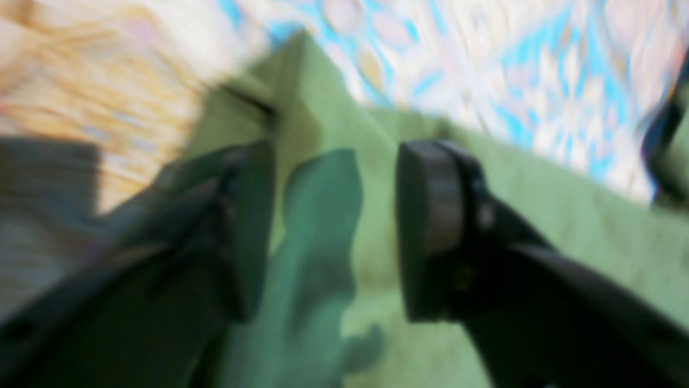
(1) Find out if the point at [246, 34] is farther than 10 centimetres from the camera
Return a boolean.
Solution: True
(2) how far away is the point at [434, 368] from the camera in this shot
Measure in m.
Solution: 0.167 metres
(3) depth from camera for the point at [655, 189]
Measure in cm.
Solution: 23.4 centimetres
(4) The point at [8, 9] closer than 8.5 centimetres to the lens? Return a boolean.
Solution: False
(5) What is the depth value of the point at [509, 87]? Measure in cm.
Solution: 18.7 centimetres
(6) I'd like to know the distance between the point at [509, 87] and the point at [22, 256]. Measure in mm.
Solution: 186 millimetres
